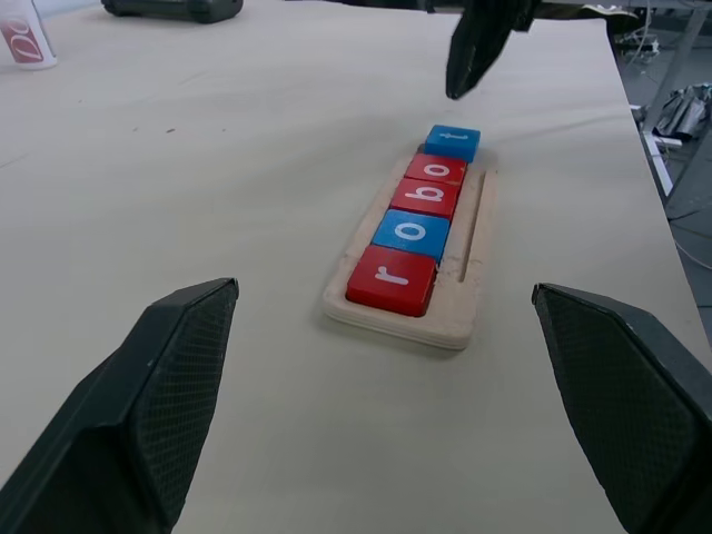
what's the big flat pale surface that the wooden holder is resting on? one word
Table
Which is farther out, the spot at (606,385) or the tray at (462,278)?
The tray at (462,278)
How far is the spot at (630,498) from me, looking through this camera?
2.7 in
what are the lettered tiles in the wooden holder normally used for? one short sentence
They're used for spelling out words.
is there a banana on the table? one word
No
